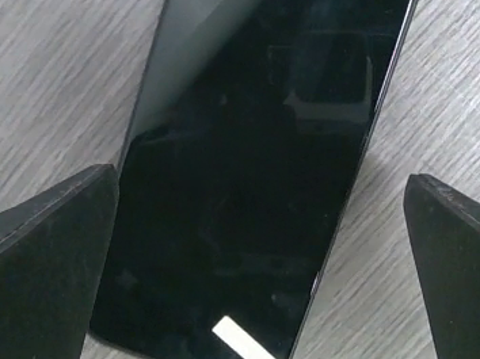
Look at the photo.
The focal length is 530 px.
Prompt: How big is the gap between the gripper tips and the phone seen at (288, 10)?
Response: 5.5 cm.

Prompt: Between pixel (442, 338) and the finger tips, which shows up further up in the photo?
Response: The finger tips.

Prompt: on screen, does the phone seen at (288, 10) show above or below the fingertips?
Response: Above.

